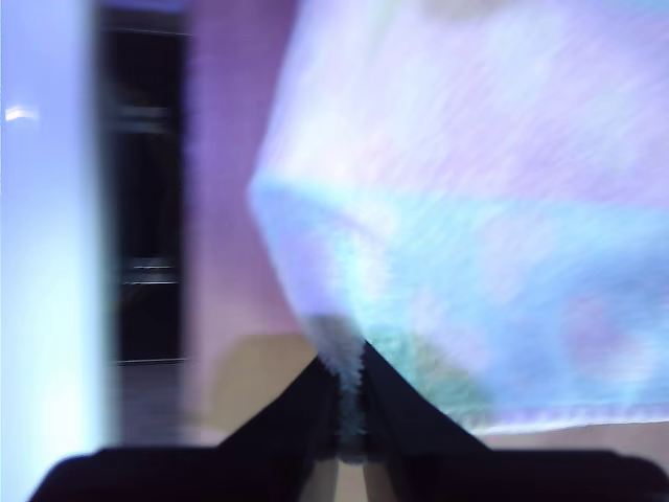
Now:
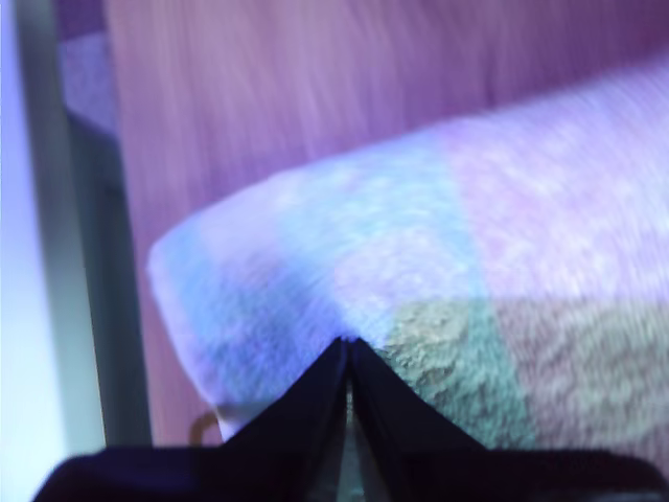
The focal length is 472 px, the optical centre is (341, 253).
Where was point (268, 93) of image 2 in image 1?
out of view
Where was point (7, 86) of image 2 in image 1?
out of view
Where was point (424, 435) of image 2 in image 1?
on the gripper
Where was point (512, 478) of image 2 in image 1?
on the gripper
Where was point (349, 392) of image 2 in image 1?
on the gripper
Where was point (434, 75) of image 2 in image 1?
out of view
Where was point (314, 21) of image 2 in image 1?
out of view
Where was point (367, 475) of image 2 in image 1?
on the gripper
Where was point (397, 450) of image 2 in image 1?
on the gripper
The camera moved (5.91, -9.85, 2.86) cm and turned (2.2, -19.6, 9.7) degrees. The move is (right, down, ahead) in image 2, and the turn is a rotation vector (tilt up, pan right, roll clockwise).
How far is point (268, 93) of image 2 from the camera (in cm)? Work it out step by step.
Same point in image 1: out of view, so can't triangulate
Depth by eye ≈ 14.2 cm
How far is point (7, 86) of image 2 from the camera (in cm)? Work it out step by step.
Same point in image 1: out of view, so can't triangulate
Depth by eye ≈ 16.1 cm
